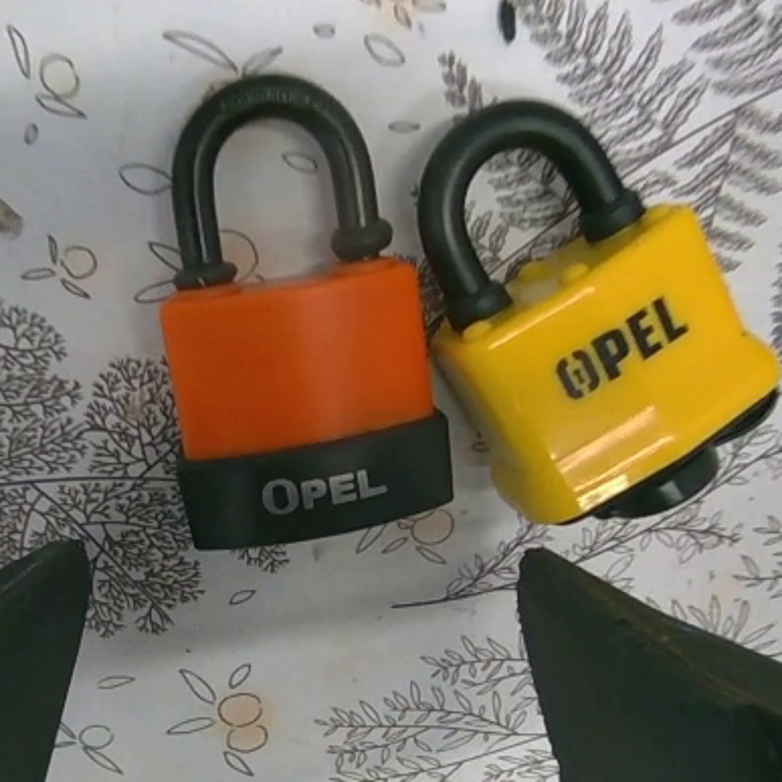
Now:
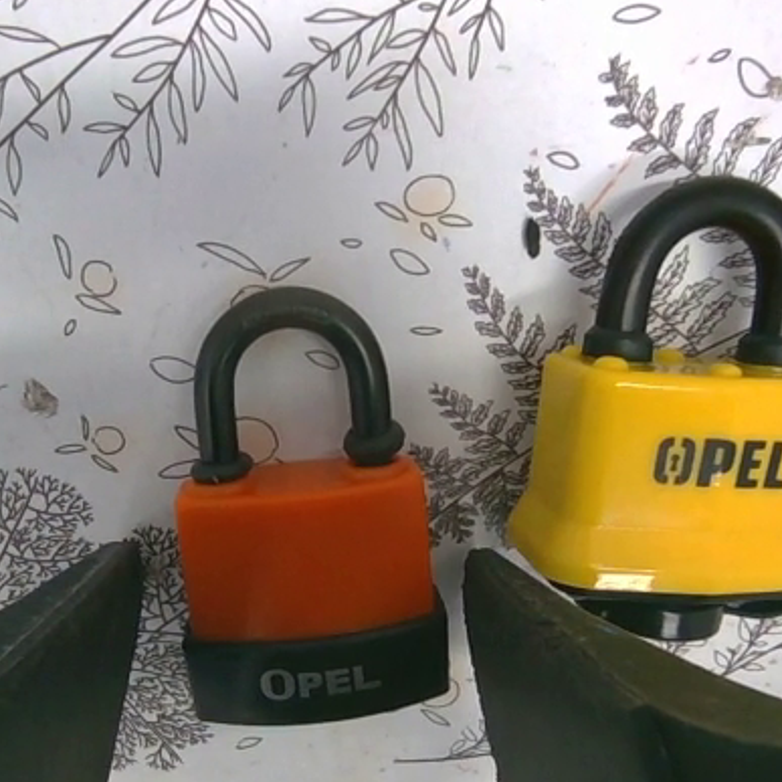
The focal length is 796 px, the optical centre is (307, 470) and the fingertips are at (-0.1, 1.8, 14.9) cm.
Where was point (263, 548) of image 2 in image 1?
[254, 351]
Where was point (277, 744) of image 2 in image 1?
[271, 596]
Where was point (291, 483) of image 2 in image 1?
[278, 284]
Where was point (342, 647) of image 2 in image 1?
[345, 451]
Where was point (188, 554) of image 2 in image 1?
[177, 366]
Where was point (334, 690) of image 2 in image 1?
[339, 498]
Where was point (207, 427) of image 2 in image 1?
[187, 227]
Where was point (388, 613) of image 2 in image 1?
[389, 414]
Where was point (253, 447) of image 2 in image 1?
[235, 258]
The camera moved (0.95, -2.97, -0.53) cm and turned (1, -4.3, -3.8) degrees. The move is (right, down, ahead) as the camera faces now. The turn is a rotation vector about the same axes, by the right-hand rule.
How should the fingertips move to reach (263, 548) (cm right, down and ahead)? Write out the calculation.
In image 1: (254, 351)
Lens distortion: small
Without the rotation = (254, 351) rotated by (-1, 4.3, 3.8) degrees = (321, 364)
Disparity in y = 364 − 548 = -184 px
Pixels from centre = 364 − 470 = -106 px
Depth = (focal length × move down − pixels from centre × move ahead) ÷ disparity = (796 × (-2.97) − (-106) × (-0.53)) ÷ (-184) = (-2364.12 − 56.18) ÷ (-184) = -2420.3 ÷ (-184) = 13.2 cm
Right of the camera = (x − centre x) × depth ÷ focal length = (263 − 307) × 13.2 ÷ 796 = -0.7 cm
Down from the camera = (y − centre y) × depth ÷ focal length = (548 − 470) × 13.2 ÷ 796 = 1.3 cm
Offset = (right, down, depth) − fingertips = (-0.7, 1.3, 13.2) − (-0.1, 1.8, 14.9) = (-0.6, -0.5, -1.7) cm
Would closing now pinch that exact spot? maybe
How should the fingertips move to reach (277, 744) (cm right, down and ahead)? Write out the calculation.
In image 1: (271, 596)
Lens distortion: small
Without the rotation = (271, 596) rotated by (-1, 4.3, 3.8) degrees = (322, 609)
Disparity in y = 609 − 744 = -135 px
Pixels from centre = 609 − 470 = 139 px
Depth = (focal length × move down − pixels from centre × move ahead) ÷ disparity = (796 × (-2.97) − 139 × (-0.53)) ÷ (-135) = (-2364.12 − (-73.67)) ÷ (-135) = -2290.45 ÷ (-135) = 17.0 cm
Right of the camera = (x − centre x) × depth ÷ focal length = (277 − 307) × 17.0 ÷ 796 = -0.6 cm
Down from the camera = (y − centre y) × depth ÷ focal length = (744 − 470) × 17.0 ÷ 796 = 5.9 cm
Offset = (right, down, depth) − fingertips = (-0.6, 5.9, 17.0) − (-0.1, 1.8, 14.9) = (-0.5, 4.1, 2.1) cm
Would closing now pinch that exact spot? no
